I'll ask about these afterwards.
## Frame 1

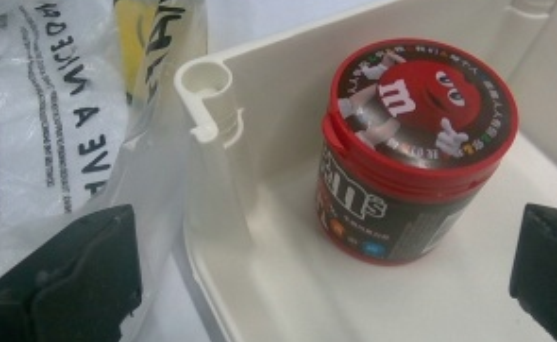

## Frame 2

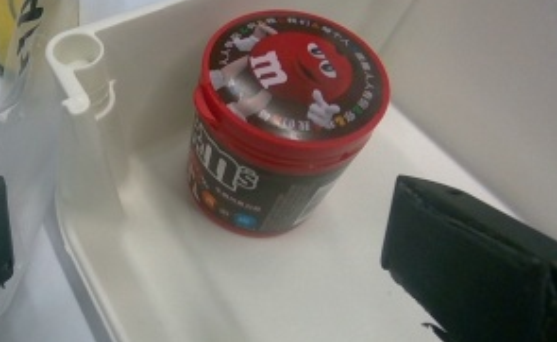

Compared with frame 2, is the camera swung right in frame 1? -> no
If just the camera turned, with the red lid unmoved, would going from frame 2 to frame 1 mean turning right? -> no
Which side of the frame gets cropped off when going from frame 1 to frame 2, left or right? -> left
